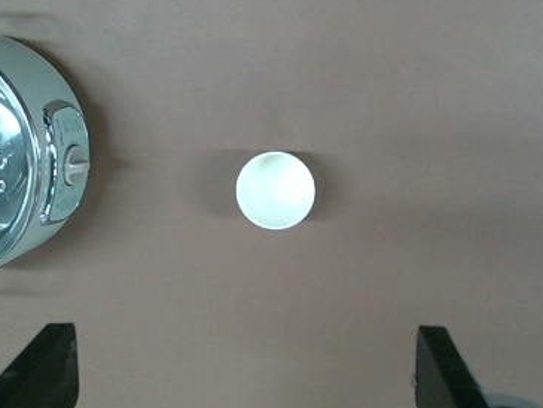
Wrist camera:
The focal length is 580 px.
Give your best guess for how wide the white cup is. [metres]

about 0.075 m

how far away is the white cup from the camera in this shot
[metres]

about 0.570 m

